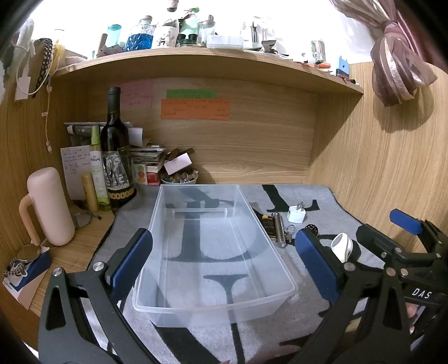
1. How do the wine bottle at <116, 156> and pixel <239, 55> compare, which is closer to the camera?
pixel <239, 55>
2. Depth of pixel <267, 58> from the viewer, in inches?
10
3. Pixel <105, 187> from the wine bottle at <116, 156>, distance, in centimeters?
11
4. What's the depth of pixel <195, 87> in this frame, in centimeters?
45
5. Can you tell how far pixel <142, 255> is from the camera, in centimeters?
9
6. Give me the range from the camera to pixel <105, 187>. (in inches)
14
